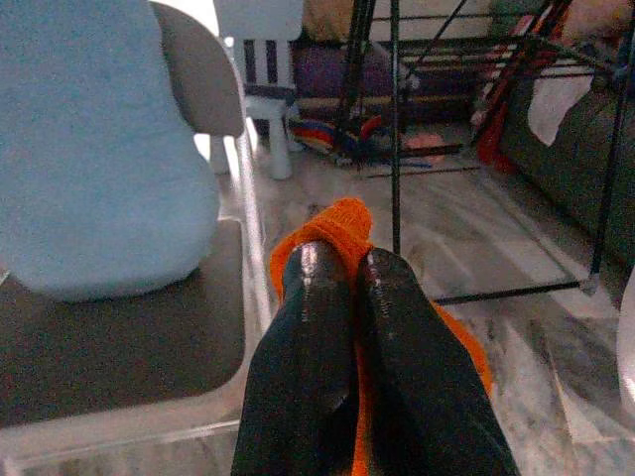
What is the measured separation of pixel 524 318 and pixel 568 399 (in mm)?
216

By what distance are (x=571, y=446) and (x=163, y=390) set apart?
0.770 meters

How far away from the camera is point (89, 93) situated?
1.524ft

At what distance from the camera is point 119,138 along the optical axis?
48.3 cm

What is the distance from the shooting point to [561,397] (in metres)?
0.850

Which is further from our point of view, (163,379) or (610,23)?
(610,23)

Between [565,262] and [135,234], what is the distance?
1.152 metres

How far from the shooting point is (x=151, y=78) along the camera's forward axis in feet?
1.591

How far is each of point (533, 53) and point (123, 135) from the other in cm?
117.4

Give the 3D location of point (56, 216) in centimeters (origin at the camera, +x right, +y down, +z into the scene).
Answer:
(-31.5, -2.5, 47.7)

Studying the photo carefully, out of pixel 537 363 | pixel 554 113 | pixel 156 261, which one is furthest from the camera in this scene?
pixel 554 113

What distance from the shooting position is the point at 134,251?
51.1cm

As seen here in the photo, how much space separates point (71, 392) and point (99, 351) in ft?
0.173

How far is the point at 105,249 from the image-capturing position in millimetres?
499

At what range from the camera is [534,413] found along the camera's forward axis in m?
0.821

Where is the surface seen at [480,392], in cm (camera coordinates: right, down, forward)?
(2.4, 2.3, 6.1)

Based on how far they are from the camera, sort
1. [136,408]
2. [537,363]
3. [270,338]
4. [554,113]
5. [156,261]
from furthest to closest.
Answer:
1. [554,113]
2. [537,363]
3. [156,261]
4. [136,408]
5. [270,338]

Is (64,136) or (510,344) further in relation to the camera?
(510,344)

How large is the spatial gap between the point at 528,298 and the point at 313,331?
3.782 feet

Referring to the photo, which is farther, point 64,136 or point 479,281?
point 479,281

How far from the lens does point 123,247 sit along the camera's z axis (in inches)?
19.89

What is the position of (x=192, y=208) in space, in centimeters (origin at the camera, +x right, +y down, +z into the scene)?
(-16.8, -3.8, 52.8)

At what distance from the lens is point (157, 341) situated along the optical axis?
482 mm
